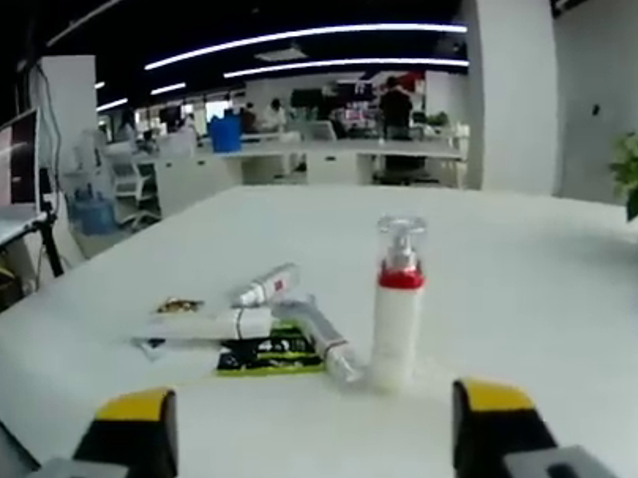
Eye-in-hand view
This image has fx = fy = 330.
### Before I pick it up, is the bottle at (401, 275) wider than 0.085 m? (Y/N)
N

